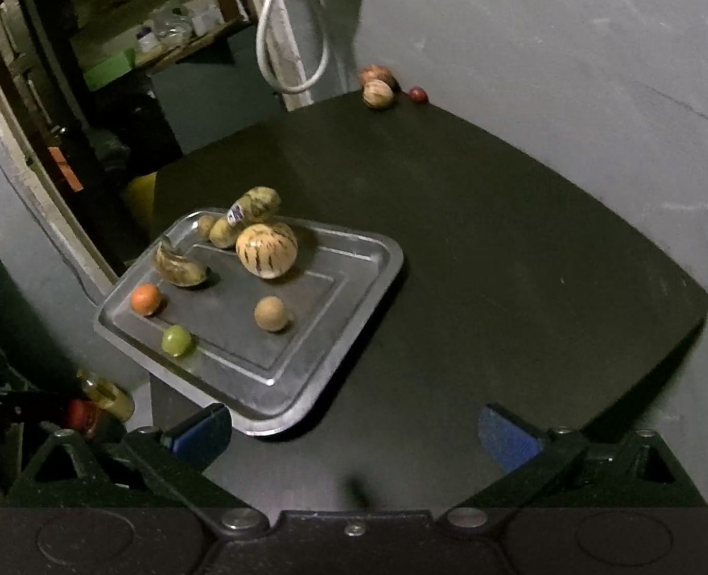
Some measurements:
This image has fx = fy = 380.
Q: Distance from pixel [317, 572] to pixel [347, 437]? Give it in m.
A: 0.205 metres.
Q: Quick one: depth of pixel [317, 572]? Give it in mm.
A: 42 millimetres.
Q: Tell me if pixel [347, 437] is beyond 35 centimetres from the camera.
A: Nope.
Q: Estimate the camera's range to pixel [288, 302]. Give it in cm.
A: 33.5 centimetres.
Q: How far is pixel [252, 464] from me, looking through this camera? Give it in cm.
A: 23.5 centimetres.
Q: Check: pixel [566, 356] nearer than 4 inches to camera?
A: Nope.
